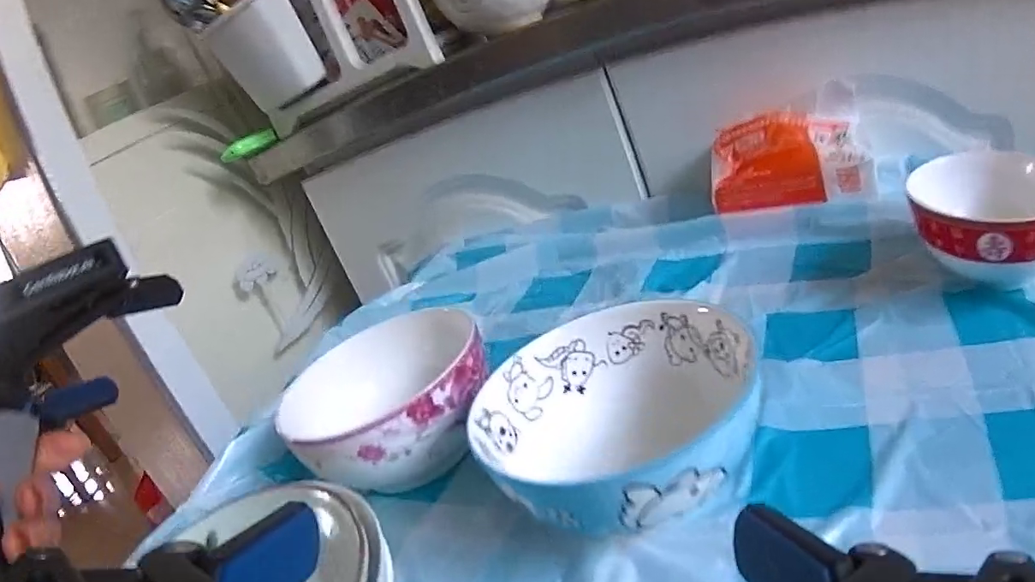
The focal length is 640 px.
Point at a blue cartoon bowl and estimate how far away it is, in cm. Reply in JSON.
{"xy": [619, 418], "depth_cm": 29.9}
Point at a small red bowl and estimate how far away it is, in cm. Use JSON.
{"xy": [996, 222], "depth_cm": 25.0}
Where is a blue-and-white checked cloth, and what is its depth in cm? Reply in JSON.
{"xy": [919, 410], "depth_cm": 24.7}
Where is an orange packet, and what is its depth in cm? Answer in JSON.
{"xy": [773, 162], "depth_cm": 41.7}
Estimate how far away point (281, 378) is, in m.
0.764
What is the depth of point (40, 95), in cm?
45.8
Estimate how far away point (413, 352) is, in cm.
39.0
